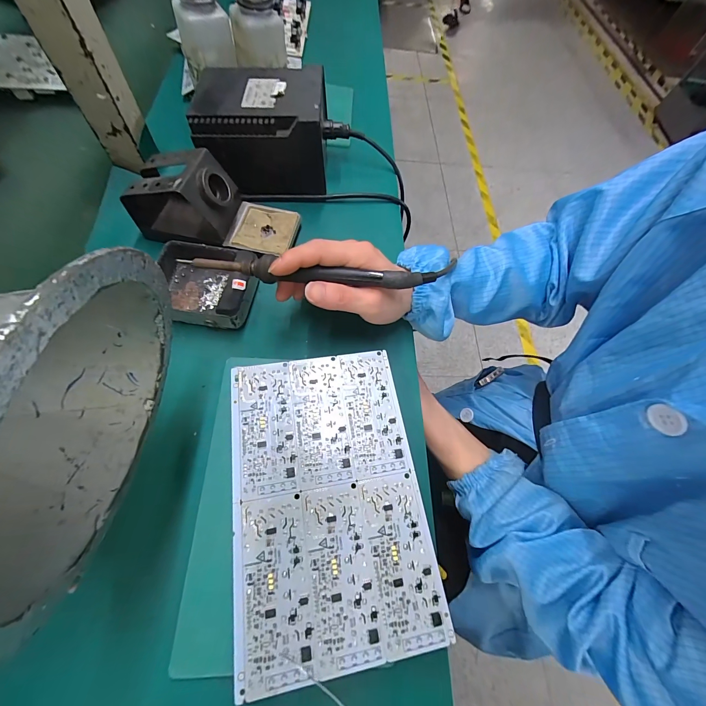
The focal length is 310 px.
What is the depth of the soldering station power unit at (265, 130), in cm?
37.0
